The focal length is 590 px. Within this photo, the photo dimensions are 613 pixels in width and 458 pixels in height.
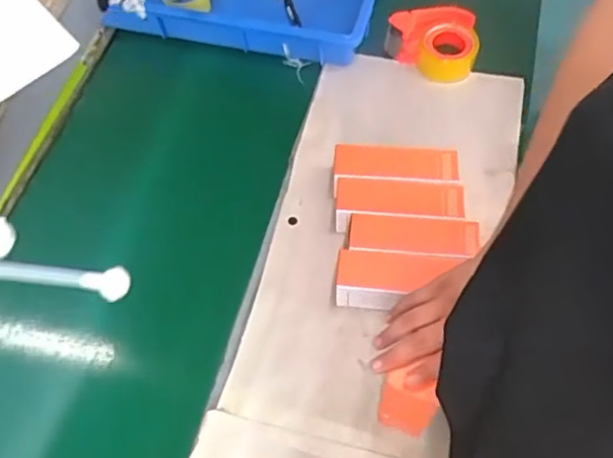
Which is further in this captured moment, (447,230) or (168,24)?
(168,24)

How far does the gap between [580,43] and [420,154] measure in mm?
359

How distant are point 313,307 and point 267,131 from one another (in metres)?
0.381

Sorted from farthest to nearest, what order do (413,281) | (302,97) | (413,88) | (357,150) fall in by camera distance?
(302,97), (413,88), (357,150), (413,281)

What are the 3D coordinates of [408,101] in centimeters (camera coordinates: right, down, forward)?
(16.4, -20.6, 94.8)

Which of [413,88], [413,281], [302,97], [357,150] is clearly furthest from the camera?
[302,97]

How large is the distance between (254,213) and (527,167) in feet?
2.040

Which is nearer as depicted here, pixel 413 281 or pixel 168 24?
pixel 413 281

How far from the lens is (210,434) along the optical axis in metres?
0.722

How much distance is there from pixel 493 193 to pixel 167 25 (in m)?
0.627

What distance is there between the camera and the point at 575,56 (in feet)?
1.617

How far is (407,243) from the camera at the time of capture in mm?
790

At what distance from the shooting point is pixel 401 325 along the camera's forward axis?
0.604m

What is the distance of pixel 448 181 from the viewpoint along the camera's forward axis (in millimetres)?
822

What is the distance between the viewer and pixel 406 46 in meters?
0.975

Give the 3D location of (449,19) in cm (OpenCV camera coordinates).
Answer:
(23.4, -34.5, 96.9)

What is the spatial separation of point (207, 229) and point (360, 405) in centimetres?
47.1

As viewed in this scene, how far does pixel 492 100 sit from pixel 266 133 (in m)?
0.389

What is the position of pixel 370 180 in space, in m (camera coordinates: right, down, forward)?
(0.090, -0.069, 0.833)

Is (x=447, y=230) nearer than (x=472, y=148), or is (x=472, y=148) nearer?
(x=447, y=230)

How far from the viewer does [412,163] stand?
0.839 meters

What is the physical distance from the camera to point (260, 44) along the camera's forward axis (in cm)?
101.7

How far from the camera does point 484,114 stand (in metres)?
0.972
